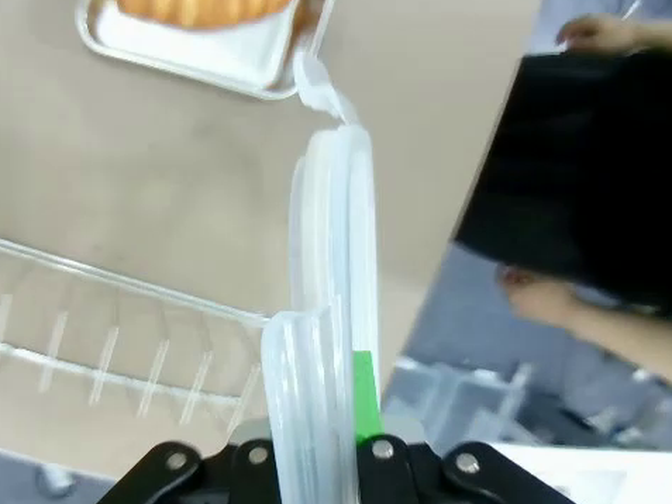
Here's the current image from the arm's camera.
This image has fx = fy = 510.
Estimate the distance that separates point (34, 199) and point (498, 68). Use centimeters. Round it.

Around 48cm.

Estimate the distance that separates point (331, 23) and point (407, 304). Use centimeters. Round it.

Around 30cm.

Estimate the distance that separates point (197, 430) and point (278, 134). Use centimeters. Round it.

Around 29cm.

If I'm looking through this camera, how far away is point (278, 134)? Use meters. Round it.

Around 0.44m.

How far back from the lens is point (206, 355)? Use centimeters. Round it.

Around 46cm.

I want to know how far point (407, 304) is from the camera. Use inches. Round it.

Around 21in.

